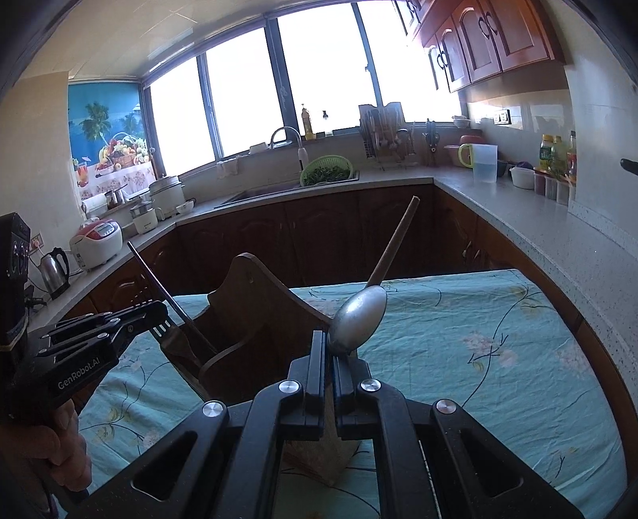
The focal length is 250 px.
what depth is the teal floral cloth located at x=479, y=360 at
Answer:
227 mm
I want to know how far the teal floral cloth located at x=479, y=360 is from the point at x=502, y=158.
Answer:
1406 mm
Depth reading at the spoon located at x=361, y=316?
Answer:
103 mm
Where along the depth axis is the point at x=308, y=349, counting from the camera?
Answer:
148 mm
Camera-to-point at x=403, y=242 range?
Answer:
1147 mm
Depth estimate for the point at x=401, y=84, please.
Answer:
1360 mm
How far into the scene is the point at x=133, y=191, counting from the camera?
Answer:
1577 mm
